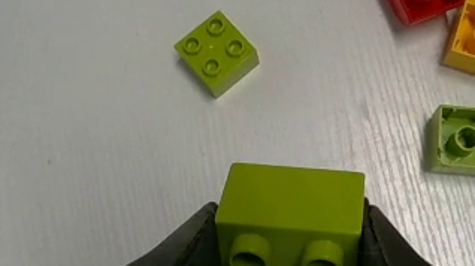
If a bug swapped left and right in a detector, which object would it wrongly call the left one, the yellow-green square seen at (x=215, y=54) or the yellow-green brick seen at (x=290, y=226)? the yellow-green brick
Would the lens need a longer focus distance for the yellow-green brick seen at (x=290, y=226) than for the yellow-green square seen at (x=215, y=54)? no
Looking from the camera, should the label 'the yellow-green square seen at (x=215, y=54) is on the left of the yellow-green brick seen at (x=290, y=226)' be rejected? no
